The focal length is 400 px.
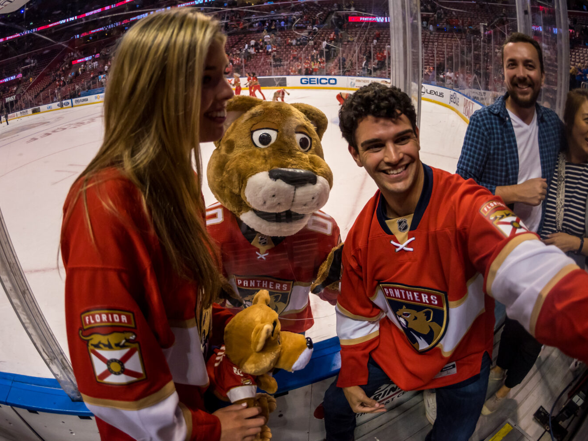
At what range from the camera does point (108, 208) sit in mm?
577

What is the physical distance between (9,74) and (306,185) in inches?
34.0

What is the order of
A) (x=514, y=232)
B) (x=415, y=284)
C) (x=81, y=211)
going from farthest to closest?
1. (x=415, y=284)
2. (x=514, y=232)
3. (x=81, y=211)

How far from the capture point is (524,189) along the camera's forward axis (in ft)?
3.51

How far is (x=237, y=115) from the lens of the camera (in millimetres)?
1085

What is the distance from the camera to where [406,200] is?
918 mm

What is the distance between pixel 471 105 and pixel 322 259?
2.31 ft

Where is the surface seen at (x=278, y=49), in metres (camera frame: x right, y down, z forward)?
(-0.05, -0.59, 1.37)

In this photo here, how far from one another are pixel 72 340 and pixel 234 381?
0.48 m

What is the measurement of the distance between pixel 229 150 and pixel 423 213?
20.6 inches

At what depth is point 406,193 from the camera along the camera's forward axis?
91 centimetres

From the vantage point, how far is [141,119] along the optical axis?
0.62 metres

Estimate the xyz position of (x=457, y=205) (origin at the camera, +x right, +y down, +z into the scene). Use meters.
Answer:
(0.34, -0.03, 0.84)

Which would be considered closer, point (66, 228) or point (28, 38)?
point (66, 228)

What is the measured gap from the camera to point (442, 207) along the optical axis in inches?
34.0

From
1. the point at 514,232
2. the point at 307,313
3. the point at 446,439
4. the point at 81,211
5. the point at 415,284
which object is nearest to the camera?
the point at 81,211

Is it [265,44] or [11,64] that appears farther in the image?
[265,44]

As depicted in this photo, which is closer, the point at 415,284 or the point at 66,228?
the point at 66,228

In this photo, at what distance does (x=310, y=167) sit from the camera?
1041 mm

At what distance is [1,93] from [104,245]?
826 millimetres

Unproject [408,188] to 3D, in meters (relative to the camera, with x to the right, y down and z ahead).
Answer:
(0.25, -0.07, 0.87)

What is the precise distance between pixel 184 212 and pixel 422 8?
113cm

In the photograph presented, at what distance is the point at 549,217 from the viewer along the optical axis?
1.04 m
